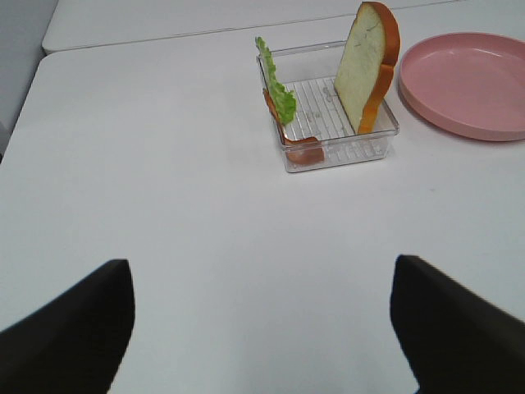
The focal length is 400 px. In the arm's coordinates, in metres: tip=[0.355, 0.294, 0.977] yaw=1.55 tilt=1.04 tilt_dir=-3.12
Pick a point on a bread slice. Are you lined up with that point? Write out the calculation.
Bread slice: pixel (365, 73)
Going straight down, the gripper lands: below the image
Gap right in the image: about 0.114 m
Gap up in the image: about 0.337 m
Image right, in the arm's axes = (cos(yaw), sin(yaw)) = (cos(1.55), sin(1.55)) = (0.021, 1.000)
Image up, in the arm's axes = (-sin(yaw), cos(yaw)) = (-1.000, 0.021)
Move = gap right * image right + gap up * image up = 0.114 * (0.021, 1.000) + 0.337 * (-1.000, 0.021) = (-0.335, 0.121) m
Goal = tip + move = (0.355, 0.294) + (-0.335, 0.121) = (0.020, 0.415) m
Distance to move = sqrt((-0.335)^2 + 0.121^2) = 0.356 m
Lined up (within 0.02 m)? 0.356 >= 0.02, so no
